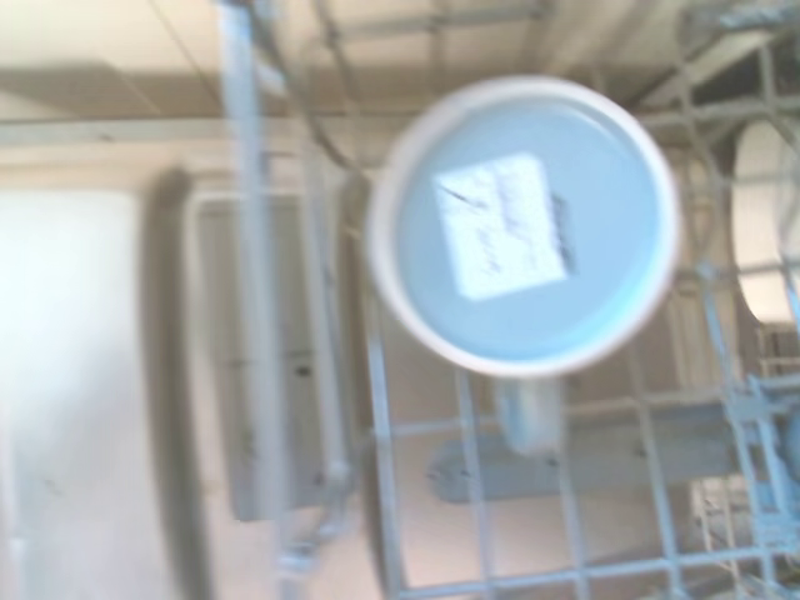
I'm about to grab the white barcode label. How wide is it (m)? Roughly is fine. 0.03
Camera-to-white barcode label range (m)? Roughly is fine. 0.19
